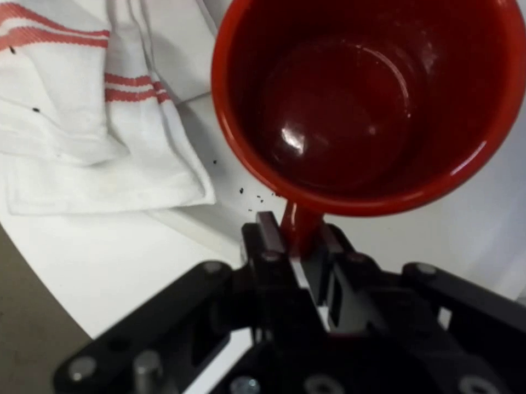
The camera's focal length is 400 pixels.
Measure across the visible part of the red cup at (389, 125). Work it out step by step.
Physical size: about 8.0 cm
Edges: (220, 125), (512, 125)
Size in pixels = 512 - 220 = 292 px
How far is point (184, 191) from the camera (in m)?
0.218
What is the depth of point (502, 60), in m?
0.112
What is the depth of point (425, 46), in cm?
14.1
